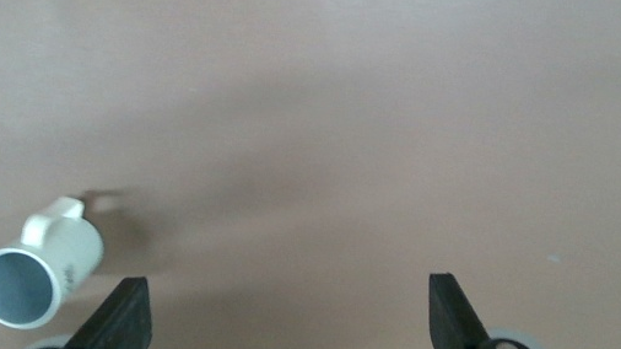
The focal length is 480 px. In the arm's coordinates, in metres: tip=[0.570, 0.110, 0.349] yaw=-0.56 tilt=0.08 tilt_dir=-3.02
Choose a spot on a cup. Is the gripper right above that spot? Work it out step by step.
Cup: pixel (27, 278)
Going straight down, the gripper lands at: (331, 110)
Offset right in the picture ~ -0.304 m
Offset up in the picture ~ -0.157 m
Picture right, in the arm's axes = (cos(yaw), sin(yaw)) = (cos(-0.56), sin(-0.56)) = (0.847, -0.531)
Picture up, in the arm's axes = (-sin(yaw), cos(yaw)) = (0.531, 0.847)
Move = offset right * picture right + offset up * picture up = -0.304 * (0.847, -0.531) + (-0.157) * (0.531, 0.847) = (-0.341, 0.028) m
Goal = tip + move = (0.570, 0.110) + (-0.341, 0.028) = (0.229, 0.138) m
Distance to move = sqrt((-0.341)**2 + 0.028**2) = 0.342 m
Lined up (within 0.02 m)? 0.342 >= 0.02, so no
